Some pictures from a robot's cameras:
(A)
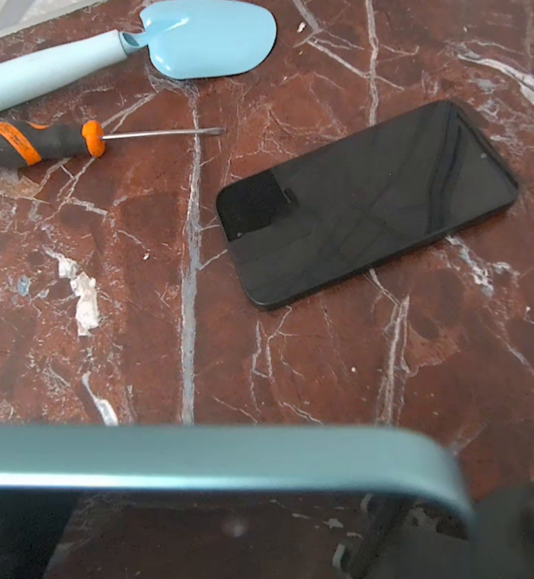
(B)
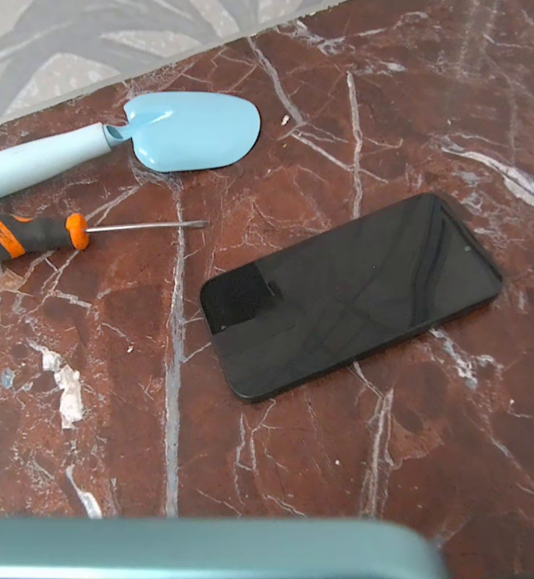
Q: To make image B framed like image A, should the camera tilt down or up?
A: down
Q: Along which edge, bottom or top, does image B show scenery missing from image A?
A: top
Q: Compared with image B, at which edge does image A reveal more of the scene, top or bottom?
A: bottom
